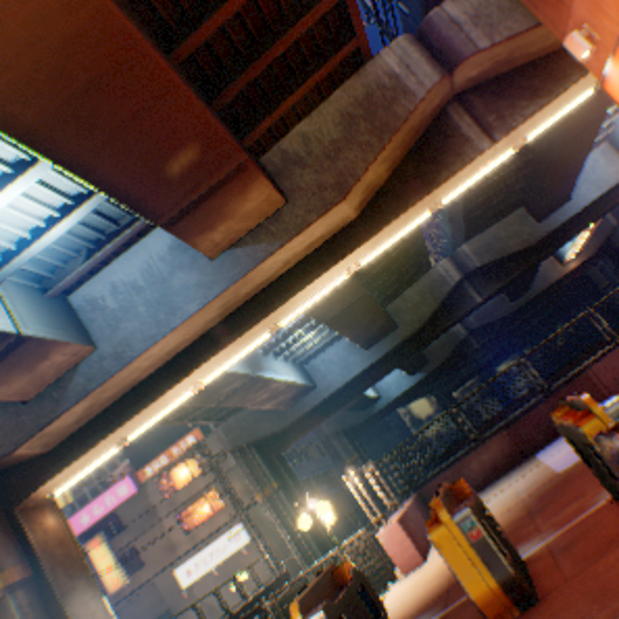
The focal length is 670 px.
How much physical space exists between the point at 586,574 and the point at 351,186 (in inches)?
385

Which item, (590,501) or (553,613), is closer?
(553,613)

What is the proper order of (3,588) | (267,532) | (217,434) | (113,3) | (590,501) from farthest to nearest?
(267,532) → (217,434) → (3,588) → (590,501) → (113,3)

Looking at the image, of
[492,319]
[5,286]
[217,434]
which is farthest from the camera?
[492,319]

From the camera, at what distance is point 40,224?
12727mm

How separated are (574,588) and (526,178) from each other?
2778 cm

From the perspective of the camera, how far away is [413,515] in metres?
14.9

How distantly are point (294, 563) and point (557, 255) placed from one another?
33.5 m

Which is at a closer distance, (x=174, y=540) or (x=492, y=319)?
(x=174, y=540)

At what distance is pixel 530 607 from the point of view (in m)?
6.20

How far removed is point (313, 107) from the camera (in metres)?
15.3

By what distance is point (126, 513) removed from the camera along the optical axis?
166ft

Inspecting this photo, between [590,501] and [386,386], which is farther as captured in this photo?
[386,386]

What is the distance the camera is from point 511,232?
1377 inches

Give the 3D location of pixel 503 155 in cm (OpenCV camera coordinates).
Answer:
(471, -377, 1604)

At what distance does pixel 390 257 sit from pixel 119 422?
52.3ft

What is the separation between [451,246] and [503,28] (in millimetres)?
27884

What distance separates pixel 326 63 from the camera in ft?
45.7

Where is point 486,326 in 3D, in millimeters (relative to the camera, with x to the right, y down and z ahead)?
(16295, 1426, 61253)

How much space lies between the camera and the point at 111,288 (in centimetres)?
1525

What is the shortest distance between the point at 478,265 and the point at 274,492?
1631 cm

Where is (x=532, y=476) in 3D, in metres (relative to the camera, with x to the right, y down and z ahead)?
(4.59, 3.40, 13.82)

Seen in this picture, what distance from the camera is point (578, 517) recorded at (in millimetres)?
8066
